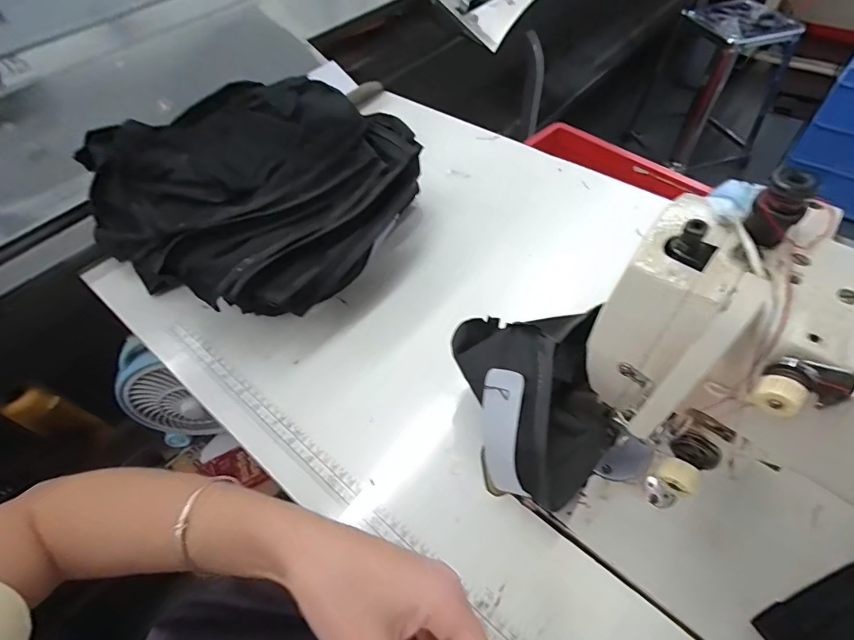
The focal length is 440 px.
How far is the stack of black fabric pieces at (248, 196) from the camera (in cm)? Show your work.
Edges: (74, 153), (420, 153)
Actual span ≈ 37.4 cm
Apparent span = 420 − 74 = 346 px
Depth = focal length × actual span ÷ apparent span = 440 × 37.4 ÷ 346 = 47.6 cm
